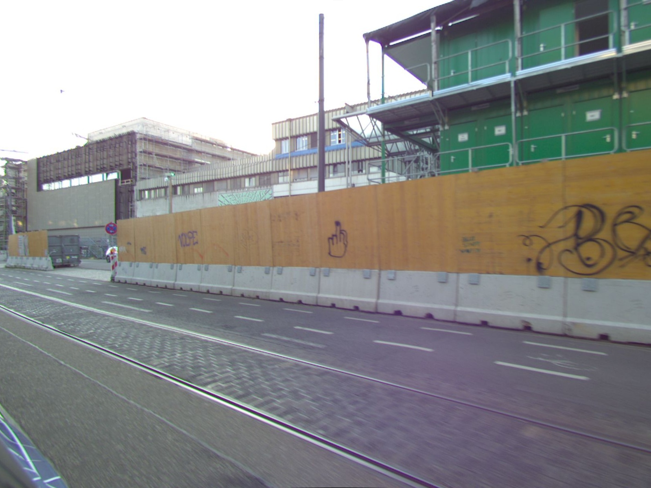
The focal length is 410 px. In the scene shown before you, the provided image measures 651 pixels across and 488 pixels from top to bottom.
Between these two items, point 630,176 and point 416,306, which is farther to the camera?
point 416,306

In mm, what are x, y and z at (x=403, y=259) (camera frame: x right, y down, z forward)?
(1784, 348, 9224)

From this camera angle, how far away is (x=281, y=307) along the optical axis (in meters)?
11.2

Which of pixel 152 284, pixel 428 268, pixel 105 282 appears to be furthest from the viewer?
pixel 105 282

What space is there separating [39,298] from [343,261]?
10.4 metres

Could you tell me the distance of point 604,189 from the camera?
258 inches

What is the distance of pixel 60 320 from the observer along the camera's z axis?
30.3 feet

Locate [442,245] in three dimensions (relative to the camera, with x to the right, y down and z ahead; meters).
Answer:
(2.49, 0.04, 8.55)

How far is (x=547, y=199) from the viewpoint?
7108 mm

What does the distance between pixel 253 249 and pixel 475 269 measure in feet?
23.9

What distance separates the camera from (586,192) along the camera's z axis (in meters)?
6.72

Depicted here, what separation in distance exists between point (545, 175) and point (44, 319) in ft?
36.1

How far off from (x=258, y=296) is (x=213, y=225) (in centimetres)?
342

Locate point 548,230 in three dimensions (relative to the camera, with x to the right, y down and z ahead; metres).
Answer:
(4.01, -0.23, 7.14)

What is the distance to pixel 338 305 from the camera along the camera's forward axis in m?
10.4

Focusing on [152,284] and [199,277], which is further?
[152,284]

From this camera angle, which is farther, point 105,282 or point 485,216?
point 105,282

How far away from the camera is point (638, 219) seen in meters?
6.24

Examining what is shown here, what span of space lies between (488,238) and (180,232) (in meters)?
12.2

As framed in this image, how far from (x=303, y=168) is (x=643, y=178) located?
4125cm

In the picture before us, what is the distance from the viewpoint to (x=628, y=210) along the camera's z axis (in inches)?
251

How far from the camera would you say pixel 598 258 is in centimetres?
663

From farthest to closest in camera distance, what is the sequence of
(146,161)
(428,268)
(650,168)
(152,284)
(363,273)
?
(146,161), (152,284), (363,273), (428,268), (650,168)
